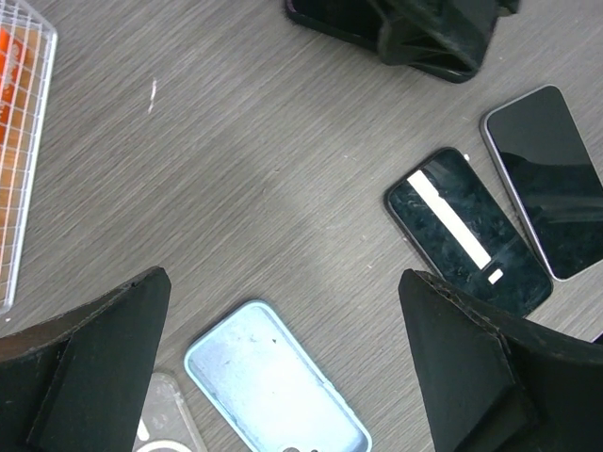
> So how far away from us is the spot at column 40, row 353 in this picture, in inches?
2.9 in.
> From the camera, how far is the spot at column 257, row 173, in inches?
11.9 in.
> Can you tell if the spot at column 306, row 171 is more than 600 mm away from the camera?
Nope.
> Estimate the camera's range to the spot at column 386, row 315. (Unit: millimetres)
318 mm.
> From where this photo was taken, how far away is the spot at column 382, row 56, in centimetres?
28.2 cm.
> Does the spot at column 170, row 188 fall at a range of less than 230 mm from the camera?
Nope.
